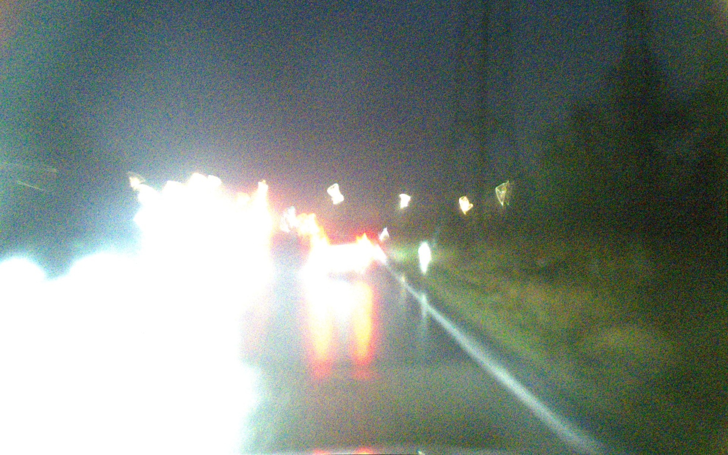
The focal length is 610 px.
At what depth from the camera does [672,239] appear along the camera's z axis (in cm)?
1429

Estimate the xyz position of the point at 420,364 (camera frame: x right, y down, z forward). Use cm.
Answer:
(58, 152, 698)

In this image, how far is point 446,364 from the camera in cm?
687

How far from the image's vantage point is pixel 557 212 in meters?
22.5

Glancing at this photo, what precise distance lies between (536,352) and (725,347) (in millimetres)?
2418

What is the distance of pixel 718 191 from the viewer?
12.0 m

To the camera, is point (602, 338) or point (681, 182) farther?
point (681, 182)

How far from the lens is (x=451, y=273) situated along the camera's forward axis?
75.6 ft

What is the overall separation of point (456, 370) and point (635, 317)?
578 cm

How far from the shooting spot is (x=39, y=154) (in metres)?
40.0

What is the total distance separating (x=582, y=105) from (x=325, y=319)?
38.0 metres

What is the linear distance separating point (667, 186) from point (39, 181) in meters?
29.7

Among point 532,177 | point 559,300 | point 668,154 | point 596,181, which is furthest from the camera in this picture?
point 532,177

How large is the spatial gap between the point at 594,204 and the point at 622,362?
464 inches

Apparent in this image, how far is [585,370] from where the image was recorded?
22.5ft

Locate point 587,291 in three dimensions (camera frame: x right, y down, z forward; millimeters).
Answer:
(5113, 1510, 14383)

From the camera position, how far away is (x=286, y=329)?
952cm

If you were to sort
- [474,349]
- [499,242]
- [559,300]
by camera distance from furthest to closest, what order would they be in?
[499,242], [559,300], [474,349]

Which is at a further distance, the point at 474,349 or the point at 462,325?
the point at 462,325

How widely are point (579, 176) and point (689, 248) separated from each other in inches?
324

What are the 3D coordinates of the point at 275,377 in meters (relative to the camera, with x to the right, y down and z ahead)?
(-1.01, 1.56, 6.53)

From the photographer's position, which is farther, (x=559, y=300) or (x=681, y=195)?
(x=681, y=195)

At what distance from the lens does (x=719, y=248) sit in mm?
11872
